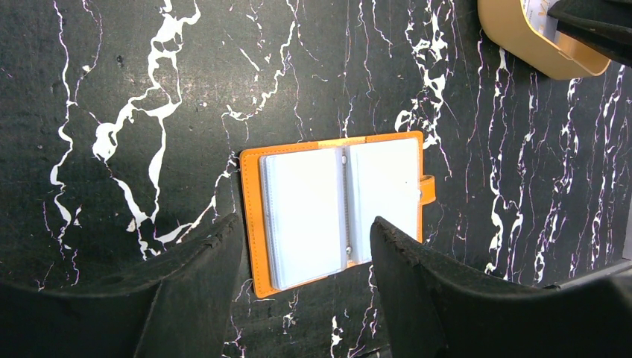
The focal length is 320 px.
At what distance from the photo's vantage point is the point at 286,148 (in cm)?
22.1

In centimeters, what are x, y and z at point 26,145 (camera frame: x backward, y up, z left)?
(-15.8, 1.8, 14.1)

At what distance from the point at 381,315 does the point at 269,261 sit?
13.3 cm

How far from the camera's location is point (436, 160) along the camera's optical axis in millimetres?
299

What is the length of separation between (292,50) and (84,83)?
12.4cm

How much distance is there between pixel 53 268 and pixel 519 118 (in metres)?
0.43

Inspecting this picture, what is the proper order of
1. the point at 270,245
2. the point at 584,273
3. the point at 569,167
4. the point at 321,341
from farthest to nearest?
the point at 584,273 → the point at 569,167 → the point at 321,341 → the point at 270,245

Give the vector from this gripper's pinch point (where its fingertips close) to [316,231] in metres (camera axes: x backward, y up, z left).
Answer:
(-0.083, -0.018, -0.007)

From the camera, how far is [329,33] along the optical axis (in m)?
0.23

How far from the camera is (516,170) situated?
0.36 m

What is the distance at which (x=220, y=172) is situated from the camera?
0.21 m

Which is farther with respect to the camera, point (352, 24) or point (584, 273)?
point (584, 273)

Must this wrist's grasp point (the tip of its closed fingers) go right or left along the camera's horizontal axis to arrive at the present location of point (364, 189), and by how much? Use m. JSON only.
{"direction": "right", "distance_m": 0.044}

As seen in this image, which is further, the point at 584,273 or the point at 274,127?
the point at 584,273

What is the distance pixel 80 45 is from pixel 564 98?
49.4 centimetres

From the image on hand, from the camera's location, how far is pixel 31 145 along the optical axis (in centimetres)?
15.9

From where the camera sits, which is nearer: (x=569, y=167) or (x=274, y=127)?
(x=274, y=127)

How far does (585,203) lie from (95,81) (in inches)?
23.39

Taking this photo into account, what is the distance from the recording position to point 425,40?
0.28 meters

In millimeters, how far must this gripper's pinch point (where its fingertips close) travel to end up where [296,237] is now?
79

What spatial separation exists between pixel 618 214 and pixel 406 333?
2.113ft

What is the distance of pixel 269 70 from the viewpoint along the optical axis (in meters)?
0.21

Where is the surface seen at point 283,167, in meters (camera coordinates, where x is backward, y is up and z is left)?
(-0.214, 0.010, 0.018)

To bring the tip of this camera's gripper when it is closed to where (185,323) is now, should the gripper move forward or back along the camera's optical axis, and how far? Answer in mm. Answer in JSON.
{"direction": "back", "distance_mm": 68}

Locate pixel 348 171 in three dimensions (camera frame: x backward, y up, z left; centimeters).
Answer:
(-24.2, 0.8, -2.9)

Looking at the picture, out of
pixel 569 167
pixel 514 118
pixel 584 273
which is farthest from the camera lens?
pixel 584 273

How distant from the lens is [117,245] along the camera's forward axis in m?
0.18
